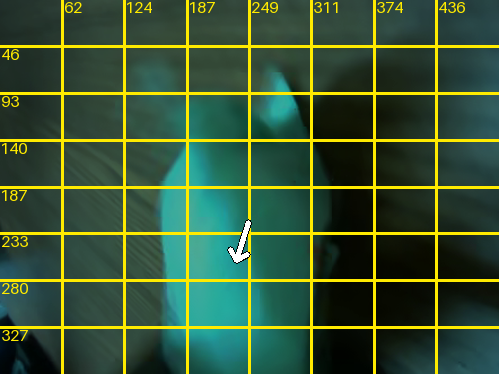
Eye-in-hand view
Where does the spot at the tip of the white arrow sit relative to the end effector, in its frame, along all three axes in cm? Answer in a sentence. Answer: The fingertips need to go 0.4 cm left, 2.8 cm up and 0.7 cm back.
